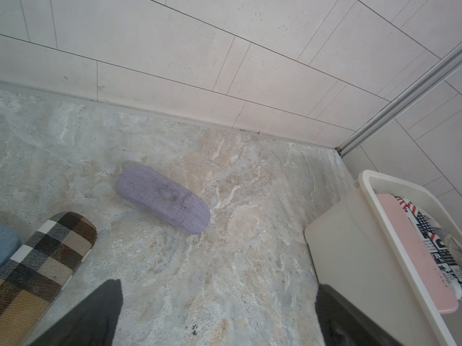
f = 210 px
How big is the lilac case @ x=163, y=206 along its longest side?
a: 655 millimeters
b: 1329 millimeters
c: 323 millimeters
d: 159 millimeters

d

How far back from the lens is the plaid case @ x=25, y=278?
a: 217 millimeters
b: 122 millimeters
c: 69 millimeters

a

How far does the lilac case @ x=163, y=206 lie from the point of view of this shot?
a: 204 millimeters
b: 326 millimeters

b

